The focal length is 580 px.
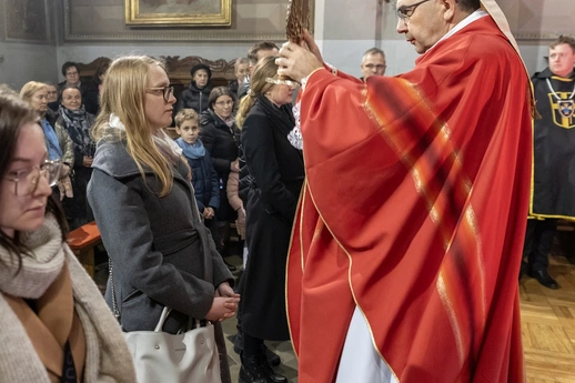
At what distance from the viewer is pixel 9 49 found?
6.50m

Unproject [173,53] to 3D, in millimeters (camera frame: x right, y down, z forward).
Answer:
(-1466, -1773, 7265)

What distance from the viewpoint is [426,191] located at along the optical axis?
65.4 inches

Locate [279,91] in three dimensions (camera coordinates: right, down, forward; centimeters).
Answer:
(-4, -48, 274)

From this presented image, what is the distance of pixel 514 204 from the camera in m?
1.72

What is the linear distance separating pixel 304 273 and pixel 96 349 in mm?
856

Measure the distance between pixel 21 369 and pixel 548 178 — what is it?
15.2 ft

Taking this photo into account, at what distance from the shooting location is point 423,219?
168cm

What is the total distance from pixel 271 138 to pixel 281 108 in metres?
0.19

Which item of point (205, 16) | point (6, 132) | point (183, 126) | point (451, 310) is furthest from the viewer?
point (205, 16)

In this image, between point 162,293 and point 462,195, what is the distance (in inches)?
35.9

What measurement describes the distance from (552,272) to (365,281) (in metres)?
3.96

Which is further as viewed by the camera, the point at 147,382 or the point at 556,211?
the point at 556,211

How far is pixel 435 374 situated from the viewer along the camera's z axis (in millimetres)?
1601

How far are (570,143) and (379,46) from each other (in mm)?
1782

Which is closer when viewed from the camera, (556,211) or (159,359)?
(159,359)

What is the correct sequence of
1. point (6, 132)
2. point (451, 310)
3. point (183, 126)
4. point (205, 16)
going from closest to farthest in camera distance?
point (6, 132)
point (451, 310)
point (183, 126)
point (205, 16)

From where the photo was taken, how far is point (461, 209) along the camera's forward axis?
168cm

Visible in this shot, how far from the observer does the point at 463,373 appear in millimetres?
1666

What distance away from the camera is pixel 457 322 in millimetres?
1600

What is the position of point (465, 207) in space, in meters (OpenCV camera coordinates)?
(0.49, 0.04, 1.63)

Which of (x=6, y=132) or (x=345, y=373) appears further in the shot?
(x=345, y=373)

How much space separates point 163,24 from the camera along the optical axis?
285 inches
